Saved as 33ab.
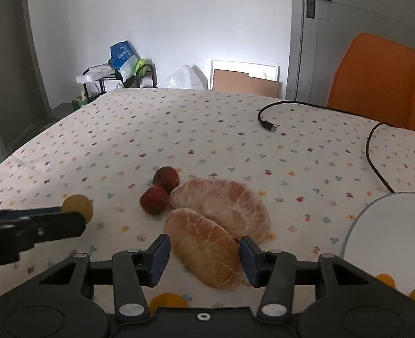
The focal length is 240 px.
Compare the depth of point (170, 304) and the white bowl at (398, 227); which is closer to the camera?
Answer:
Point (170, 304)
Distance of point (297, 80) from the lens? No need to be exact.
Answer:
143 cm
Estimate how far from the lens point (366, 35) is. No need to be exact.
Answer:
43 cm
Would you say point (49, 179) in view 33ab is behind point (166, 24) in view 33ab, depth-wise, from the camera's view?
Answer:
No
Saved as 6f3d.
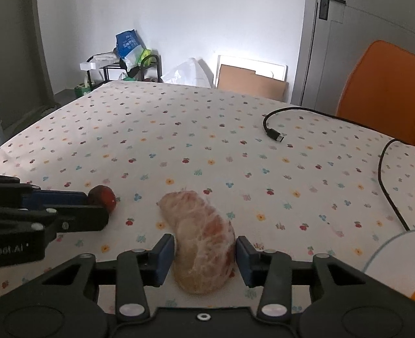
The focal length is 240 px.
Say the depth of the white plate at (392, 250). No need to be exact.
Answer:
12 cm
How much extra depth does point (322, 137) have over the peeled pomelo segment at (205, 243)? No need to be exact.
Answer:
17 cm
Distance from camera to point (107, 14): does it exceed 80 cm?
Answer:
Yes
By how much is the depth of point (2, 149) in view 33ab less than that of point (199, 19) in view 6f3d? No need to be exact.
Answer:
32 cm
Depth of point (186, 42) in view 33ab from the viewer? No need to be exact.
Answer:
156 cm
